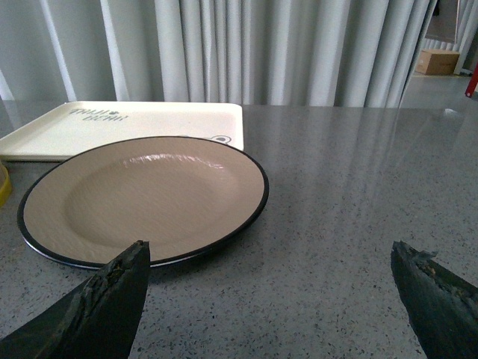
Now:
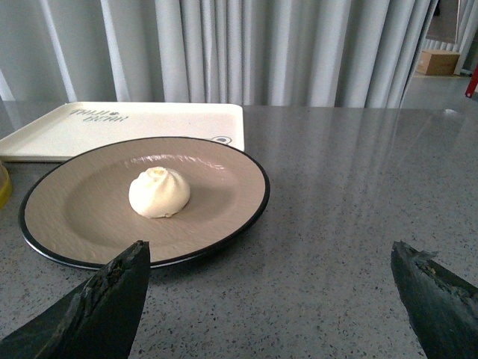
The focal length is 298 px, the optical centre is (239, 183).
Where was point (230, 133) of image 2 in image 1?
[229, 132]
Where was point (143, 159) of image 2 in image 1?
[141, 159]
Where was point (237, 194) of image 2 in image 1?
[236, 193]
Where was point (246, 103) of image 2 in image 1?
[245, 102]
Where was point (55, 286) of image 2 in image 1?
[55, 285]
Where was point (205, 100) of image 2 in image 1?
[205, 99]
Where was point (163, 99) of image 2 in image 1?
[163, 99]
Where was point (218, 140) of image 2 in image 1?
[217, 139]
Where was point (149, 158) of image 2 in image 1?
[148, 157]
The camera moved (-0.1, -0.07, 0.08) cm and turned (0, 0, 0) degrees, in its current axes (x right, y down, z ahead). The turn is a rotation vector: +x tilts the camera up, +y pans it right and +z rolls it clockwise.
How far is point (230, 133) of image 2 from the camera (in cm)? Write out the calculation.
In image 1: (229, 132)
Lens distortion: small
With the camera's turn undone = (229, 132) rotated by (0, 0, 0) degrees = (229, 132)
Parallax in x = 229 − 230 = -1 px, too small to triangulate
Depth ≈ 53.4 cm
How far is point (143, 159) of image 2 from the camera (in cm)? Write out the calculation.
In image 1: (141, 159)
Lens distortion: small
With the camera's turn undone = (141, 159) rotated by (0, 0, 0) degrees = (141, 159)
Parallax in x = 141 − 143 = -2 px, too small to triangulate
Depth ≈ 36.0 cm
